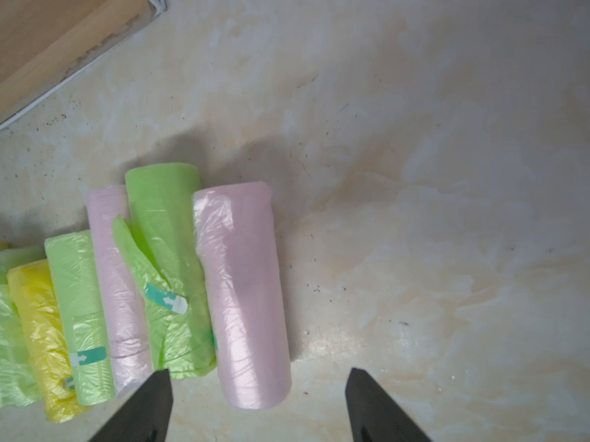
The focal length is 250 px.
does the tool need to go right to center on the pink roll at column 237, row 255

no

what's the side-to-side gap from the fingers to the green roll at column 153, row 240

2.7 inches left

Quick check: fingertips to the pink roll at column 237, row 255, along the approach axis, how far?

2.4 inches

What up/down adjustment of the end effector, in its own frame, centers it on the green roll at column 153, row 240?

0.6 inches up

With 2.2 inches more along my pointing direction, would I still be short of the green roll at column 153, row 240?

yes

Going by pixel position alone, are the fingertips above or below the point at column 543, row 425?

above

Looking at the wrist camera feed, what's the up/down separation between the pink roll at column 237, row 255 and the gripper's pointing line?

0.6 inches up

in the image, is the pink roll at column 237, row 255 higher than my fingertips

yes

